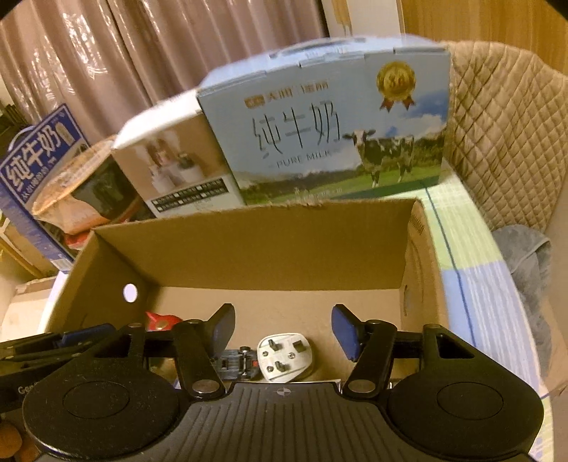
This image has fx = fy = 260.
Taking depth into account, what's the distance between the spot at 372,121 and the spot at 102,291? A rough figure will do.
around 36 cm
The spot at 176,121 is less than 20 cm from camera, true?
no
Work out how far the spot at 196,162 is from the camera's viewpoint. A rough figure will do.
around 29 cm
